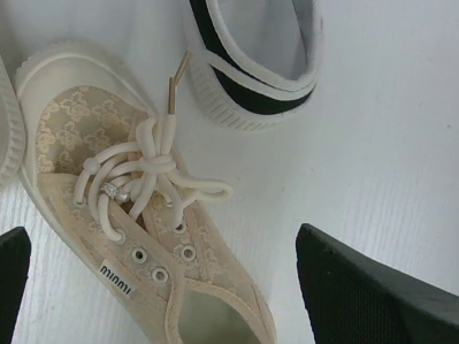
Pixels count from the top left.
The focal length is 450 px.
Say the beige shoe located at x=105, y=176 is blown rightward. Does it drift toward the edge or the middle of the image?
the middle
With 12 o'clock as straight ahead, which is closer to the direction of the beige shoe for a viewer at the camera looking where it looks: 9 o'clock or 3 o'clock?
9 o'clock
